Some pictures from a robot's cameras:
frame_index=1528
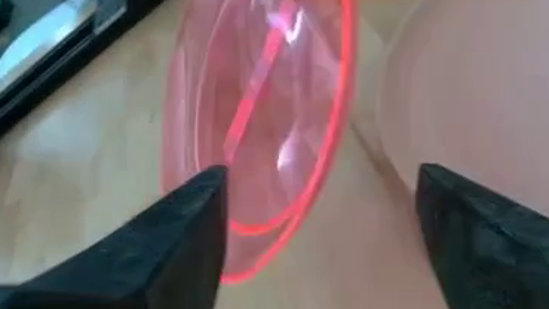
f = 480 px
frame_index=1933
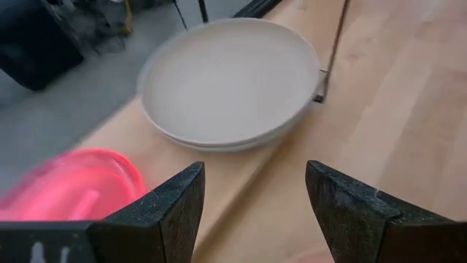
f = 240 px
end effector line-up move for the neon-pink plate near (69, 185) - left by 0.18 m, down by 0.07 m
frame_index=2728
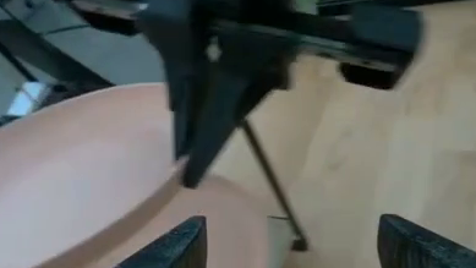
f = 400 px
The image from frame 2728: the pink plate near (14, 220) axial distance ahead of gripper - 0.10 m
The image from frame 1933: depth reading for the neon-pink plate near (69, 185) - 0.23 m
